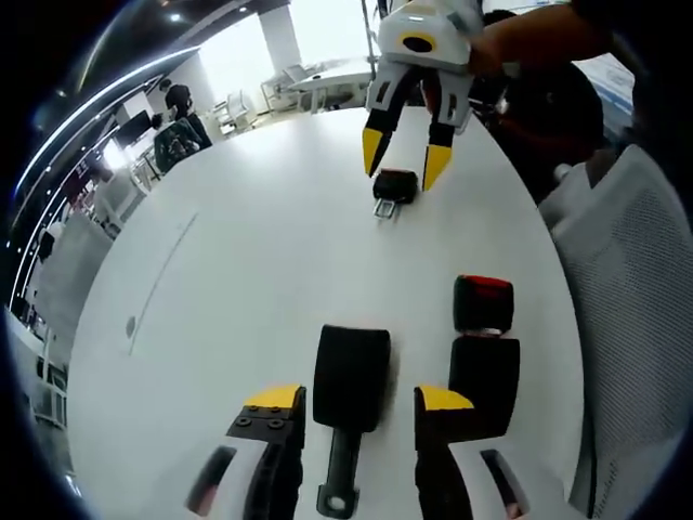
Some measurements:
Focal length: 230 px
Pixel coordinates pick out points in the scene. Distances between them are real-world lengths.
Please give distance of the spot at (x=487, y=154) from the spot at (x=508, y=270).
248 millimetres
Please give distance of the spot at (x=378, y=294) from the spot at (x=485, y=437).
156 millimetres
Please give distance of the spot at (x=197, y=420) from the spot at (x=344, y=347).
178 millimetres
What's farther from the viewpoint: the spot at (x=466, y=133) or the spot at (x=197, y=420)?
the spot at (x=466, y=133)
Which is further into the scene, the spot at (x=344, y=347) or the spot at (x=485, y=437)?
the spot at (x=344, y=347)
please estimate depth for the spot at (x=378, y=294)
203 millimetres
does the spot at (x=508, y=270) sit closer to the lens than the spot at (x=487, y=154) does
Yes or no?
yes
